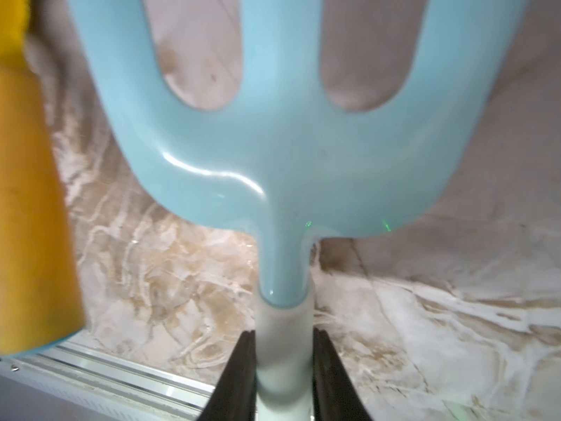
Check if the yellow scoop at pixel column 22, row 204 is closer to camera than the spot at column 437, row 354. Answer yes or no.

yes

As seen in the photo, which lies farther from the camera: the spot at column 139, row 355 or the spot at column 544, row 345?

spot at column 139, row 355

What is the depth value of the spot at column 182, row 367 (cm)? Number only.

19.8

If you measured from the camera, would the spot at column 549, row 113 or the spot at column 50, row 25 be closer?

spot at column 549, row 113

